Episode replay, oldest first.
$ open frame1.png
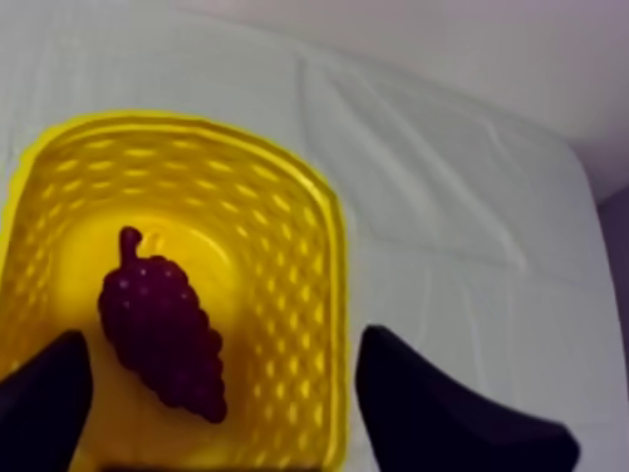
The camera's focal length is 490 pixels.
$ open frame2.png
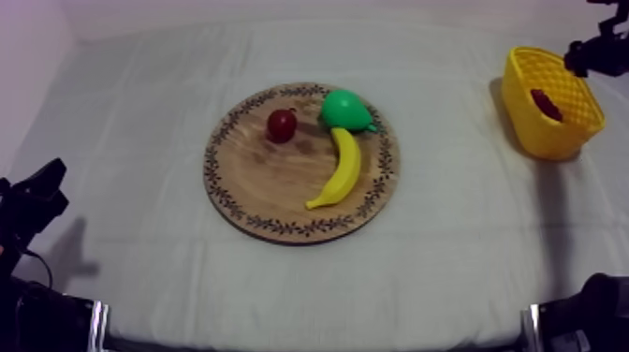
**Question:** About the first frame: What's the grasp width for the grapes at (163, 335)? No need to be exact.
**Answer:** approximately 7 cm

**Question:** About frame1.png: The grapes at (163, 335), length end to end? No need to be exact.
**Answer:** approximately 13 cm

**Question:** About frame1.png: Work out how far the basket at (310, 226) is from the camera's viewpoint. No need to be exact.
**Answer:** approximately 31 cm

